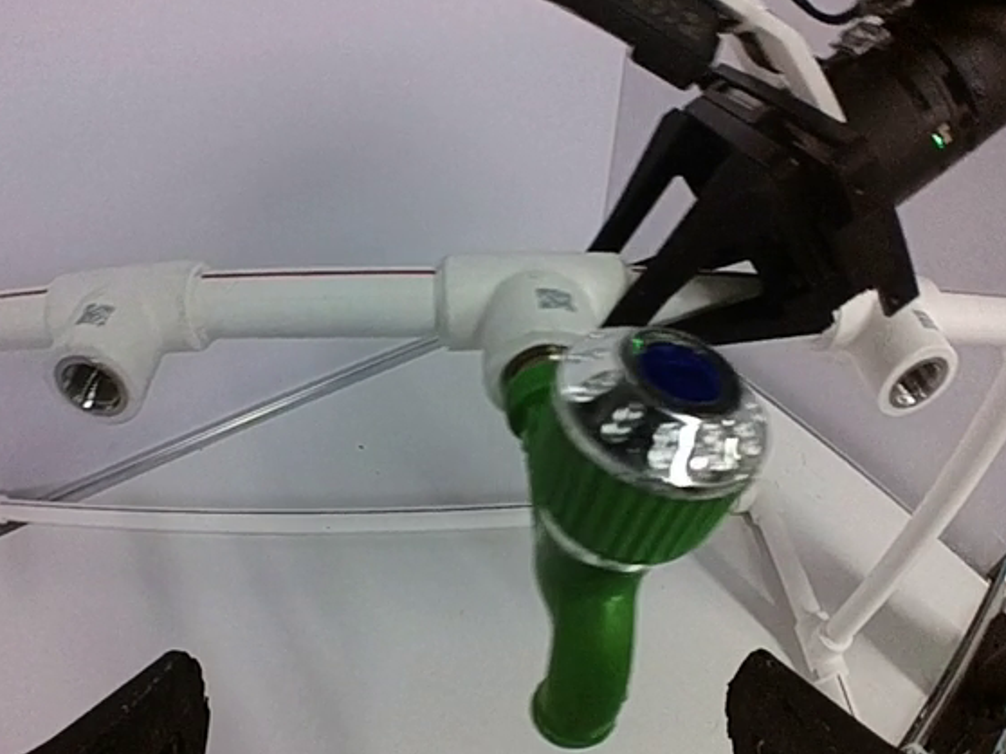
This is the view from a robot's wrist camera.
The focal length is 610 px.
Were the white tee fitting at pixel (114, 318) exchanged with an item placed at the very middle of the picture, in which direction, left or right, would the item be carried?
left

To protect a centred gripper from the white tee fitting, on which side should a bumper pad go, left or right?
left

